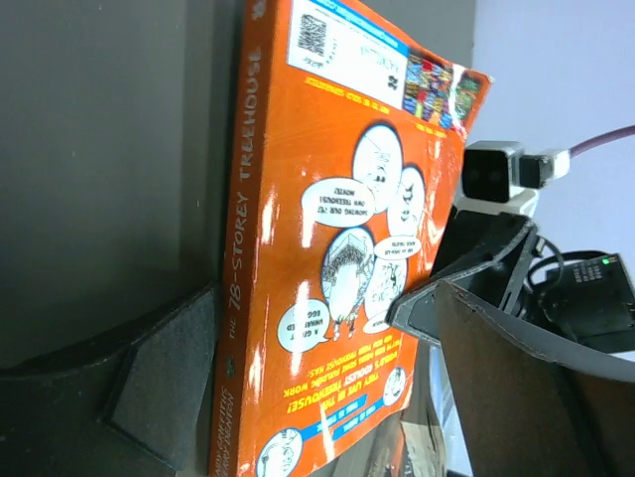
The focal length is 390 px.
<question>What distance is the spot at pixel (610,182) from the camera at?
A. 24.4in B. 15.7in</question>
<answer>A.</answer>
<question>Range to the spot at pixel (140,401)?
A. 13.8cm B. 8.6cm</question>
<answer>B.</answer>
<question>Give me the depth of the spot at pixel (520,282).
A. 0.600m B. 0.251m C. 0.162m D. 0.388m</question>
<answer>B.</answer>
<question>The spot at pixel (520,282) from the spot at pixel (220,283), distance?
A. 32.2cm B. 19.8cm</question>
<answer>B.</answer>
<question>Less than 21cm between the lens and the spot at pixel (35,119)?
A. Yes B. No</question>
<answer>A.</answer>
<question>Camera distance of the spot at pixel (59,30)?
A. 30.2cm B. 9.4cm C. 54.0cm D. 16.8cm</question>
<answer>B.</answer>
